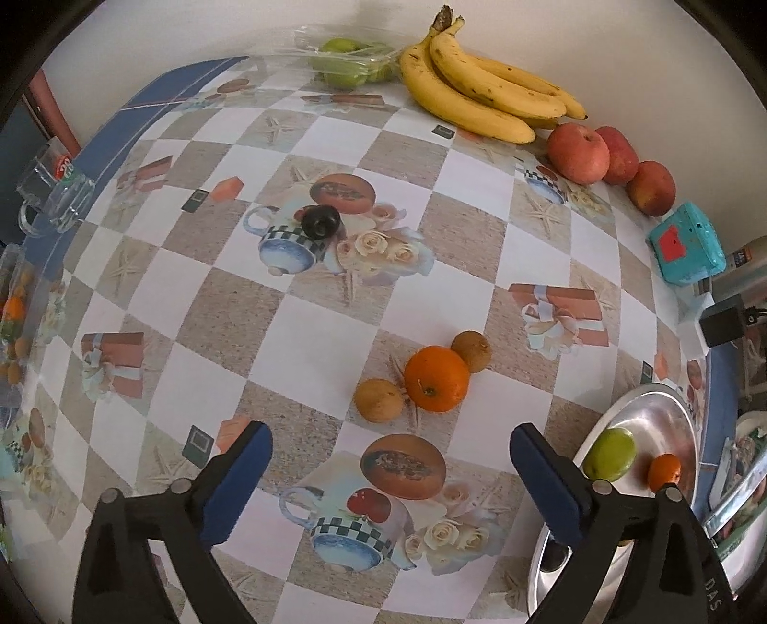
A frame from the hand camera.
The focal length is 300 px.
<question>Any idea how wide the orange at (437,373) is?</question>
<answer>I'd estimate 3.5 cm.</answer>
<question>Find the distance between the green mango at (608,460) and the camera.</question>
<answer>Depth: 14.9 cm.</answer>
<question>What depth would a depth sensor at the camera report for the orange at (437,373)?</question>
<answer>Close to 15.2 cm.</answer>
